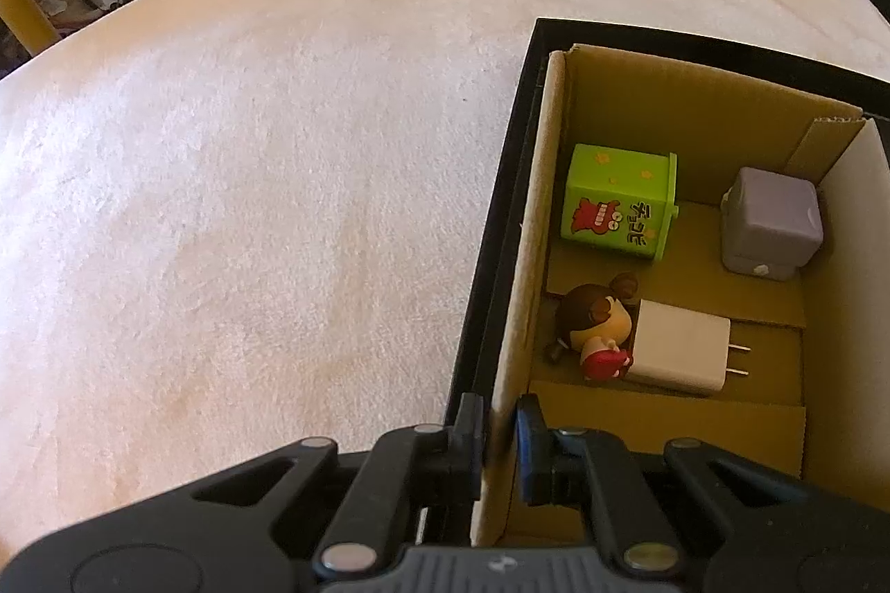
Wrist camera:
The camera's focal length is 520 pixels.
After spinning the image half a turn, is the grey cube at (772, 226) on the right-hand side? No
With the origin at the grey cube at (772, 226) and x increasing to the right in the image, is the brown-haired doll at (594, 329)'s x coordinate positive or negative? Negative
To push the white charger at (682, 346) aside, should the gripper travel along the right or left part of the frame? Right
